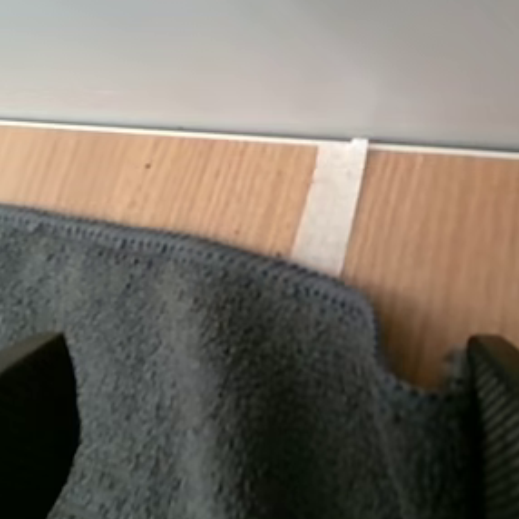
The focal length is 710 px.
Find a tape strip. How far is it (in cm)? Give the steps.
Pixel: (334, 187)
Edge pixels: (315, 266), (346, 143)
Size in the image = sqrt((346 - 315)^2 + (266 - 143)^2) = 127 px
Actual size: about 2.7 cm
Depth = focal length * actual size / size in the image = 710 * 2.7 / 127 = 15.1 cm
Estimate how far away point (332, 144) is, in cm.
15.1
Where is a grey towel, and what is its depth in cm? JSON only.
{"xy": [254, 449], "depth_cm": 13.6}
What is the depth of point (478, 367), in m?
0.11
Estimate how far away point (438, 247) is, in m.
0.13
